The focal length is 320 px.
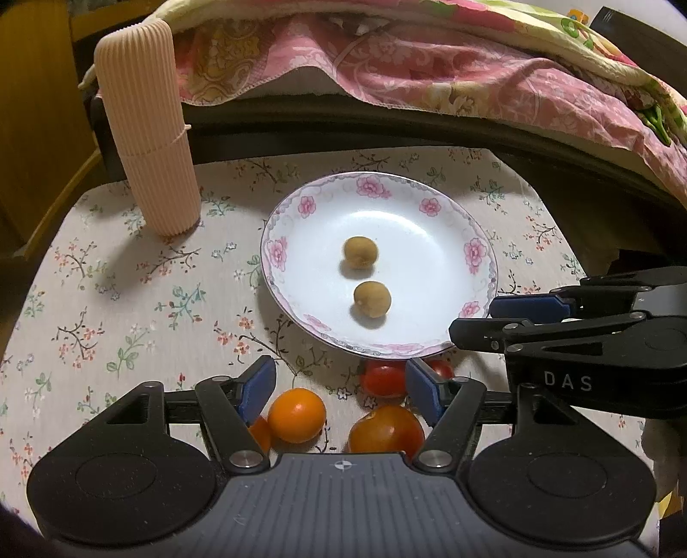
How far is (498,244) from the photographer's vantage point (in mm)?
294

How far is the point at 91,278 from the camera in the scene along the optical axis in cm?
22.6

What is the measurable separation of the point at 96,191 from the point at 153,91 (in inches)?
8.16

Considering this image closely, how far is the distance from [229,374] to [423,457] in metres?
0.169

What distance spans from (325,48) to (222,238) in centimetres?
19.8

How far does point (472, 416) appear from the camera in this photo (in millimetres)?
76

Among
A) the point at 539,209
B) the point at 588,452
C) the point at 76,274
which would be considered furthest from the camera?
the point at 539,209

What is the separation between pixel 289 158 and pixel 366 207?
0.319 ft

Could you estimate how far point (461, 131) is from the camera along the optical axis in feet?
1.031

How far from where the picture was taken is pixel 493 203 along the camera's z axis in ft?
1.085

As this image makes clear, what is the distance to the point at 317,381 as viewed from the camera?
0.676ft

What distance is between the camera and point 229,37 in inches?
8.57

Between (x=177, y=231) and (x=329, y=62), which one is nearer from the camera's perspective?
(x=329, y=62)

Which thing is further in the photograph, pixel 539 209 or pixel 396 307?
pixel 539 209

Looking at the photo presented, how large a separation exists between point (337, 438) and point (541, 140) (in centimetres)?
41.6

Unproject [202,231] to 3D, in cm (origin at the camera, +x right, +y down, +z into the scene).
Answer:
(-13.0, -5.4, 27.2)

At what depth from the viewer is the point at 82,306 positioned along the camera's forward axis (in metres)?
0.209

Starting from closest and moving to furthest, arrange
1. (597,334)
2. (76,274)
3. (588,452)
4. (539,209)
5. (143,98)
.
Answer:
(588,452), (597,334), (143,98), (76,274), (539,209)

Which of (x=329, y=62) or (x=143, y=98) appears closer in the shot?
(x=143, y=98)

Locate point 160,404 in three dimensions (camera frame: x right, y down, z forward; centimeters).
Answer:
(-5.2, 3.3, 7.7)

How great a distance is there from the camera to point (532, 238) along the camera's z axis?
0.996 feet

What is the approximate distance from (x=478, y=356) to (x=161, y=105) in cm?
29.4

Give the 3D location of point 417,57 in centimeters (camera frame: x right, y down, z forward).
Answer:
(7.1, -22.2, 24.2)
